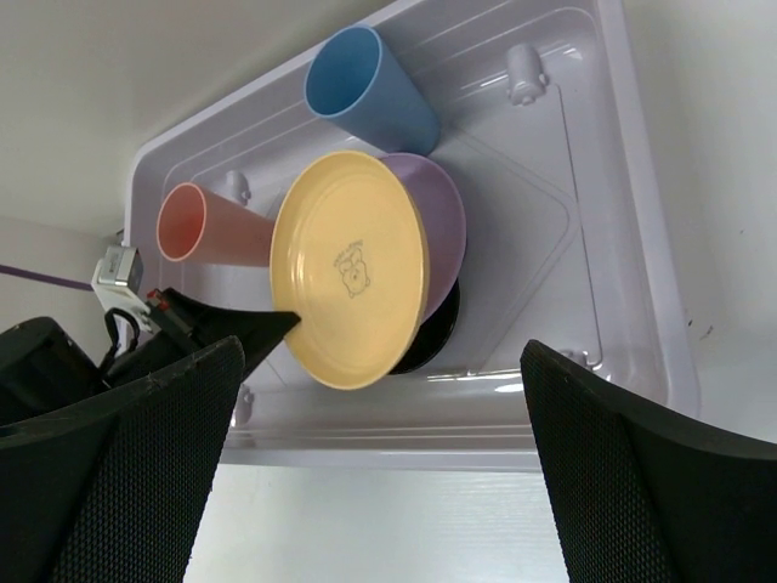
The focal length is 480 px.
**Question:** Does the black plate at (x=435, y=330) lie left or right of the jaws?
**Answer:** right

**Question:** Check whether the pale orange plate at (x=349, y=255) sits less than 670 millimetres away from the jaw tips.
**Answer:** yep

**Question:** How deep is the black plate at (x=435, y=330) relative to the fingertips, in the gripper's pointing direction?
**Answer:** 18.0 centimetres

